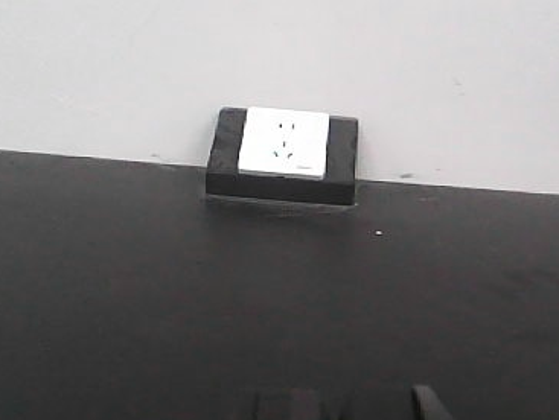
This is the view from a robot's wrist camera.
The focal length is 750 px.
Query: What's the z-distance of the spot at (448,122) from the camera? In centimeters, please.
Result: Looks like 78.9 centimeters.
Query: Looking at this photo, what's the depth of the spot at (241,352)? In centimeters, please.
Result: About 47.8 centimeters.
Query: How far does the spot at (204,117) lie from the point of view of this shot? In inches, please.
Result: Around 32.1 inches.
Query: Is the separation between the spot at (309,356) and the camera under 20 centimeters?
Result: No
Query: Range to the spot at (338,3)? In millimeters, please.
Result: That's 757 millimeters.
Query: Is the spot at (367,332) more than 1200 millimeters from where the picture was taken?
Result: No
